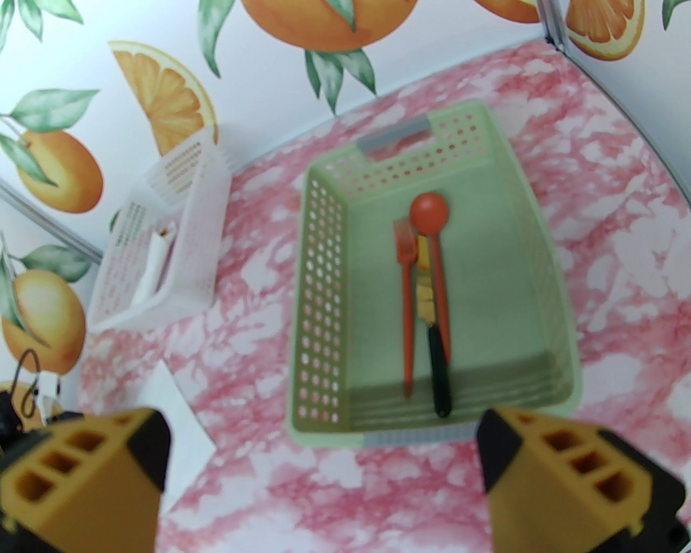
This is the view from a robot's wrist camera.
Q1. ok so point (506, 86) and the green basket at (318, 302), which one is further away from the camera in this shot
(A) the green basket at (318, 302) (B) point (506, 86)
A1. B

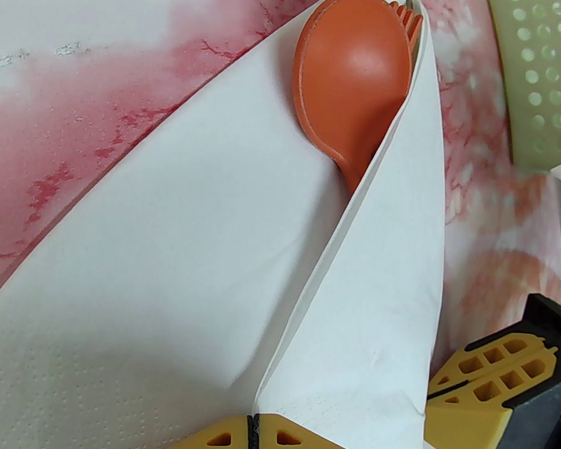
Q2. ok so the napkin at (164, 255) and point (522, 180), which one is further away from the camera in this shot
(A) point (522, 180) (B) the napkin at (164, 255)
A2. A

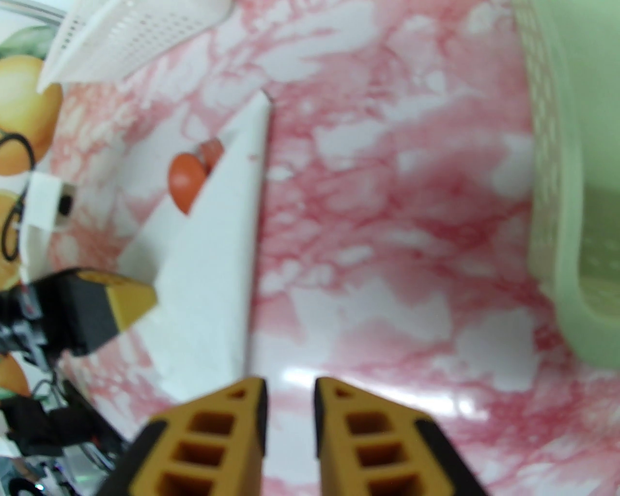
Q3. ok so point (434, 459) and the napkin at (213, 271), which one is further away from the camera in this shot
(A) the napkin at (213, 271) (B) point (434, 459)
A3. A

